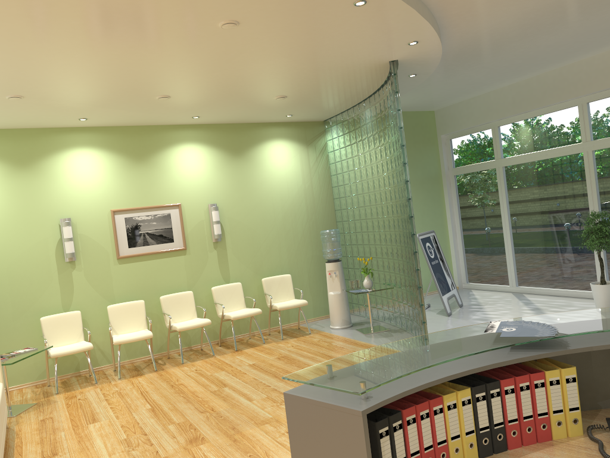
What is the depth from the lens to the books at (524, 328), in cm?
231.4
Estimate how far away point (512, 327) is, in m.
2.354
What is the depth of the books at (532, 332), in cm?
222.5
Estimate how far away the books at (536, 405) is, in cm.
225.0
